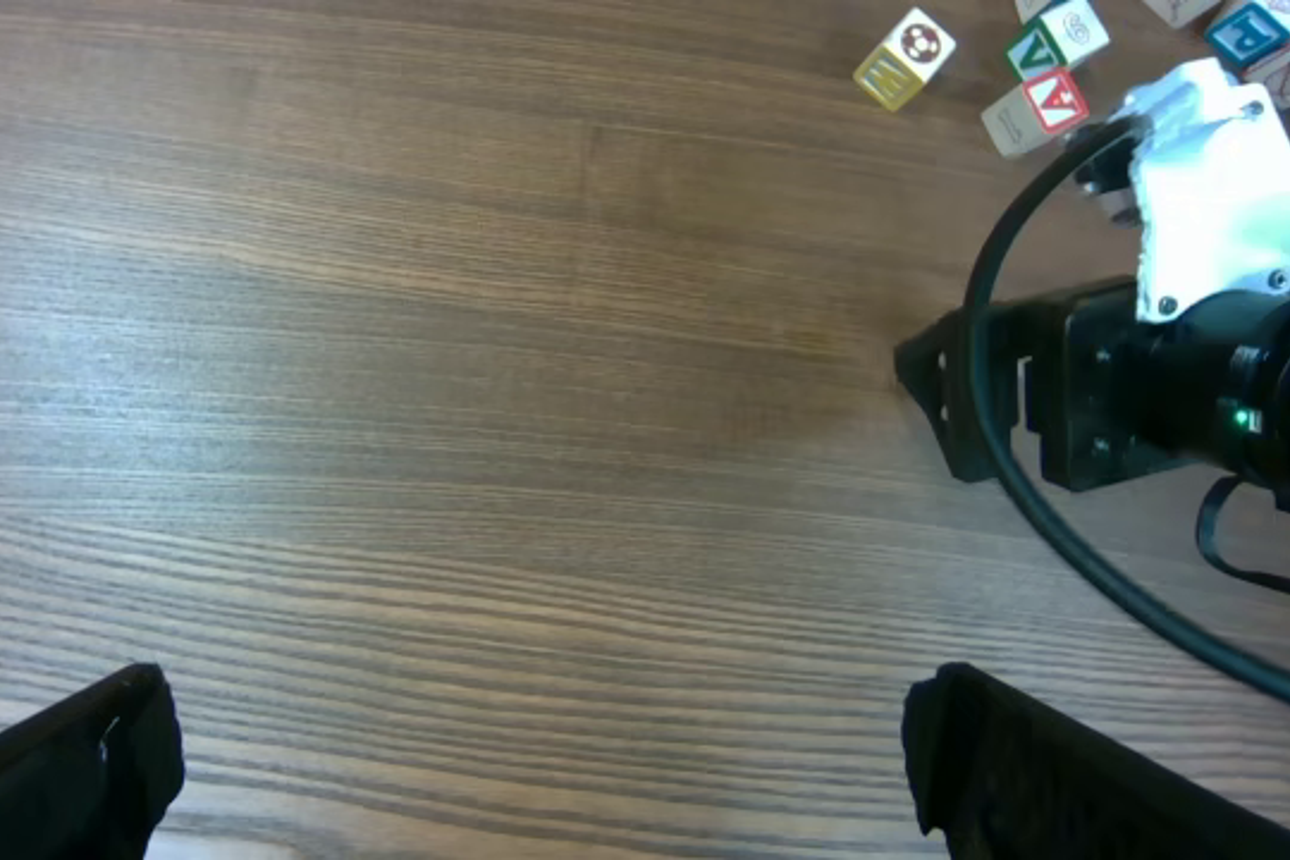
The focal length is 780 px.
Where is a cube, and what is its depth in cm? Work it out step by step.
Pixel: (1040, 108)
Edge pixels: (1020, 84), (1048, 139)
Apparent span = √((1048 - 1020)² + (139 - 84)²) = 62 px
True span ≈ 3.2 cm
Distance = focal length × true span / apparent span = 780 × 3.2 / 62 = 40.3 cm
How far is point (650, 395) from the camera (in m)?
0.376
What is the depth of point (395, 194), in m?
0.372
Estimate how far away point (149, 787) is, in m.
0.090
